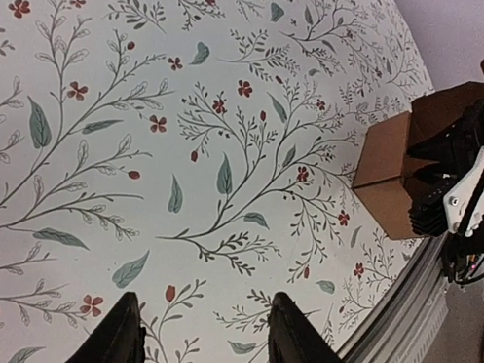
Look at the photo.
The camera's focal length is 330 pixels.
What distance lies between the plain brown cardboard paper box seen at <386, 187> and the tips of the gripper? I need it in inches. Round it. Tell me briefly.
That's about 11 inches.
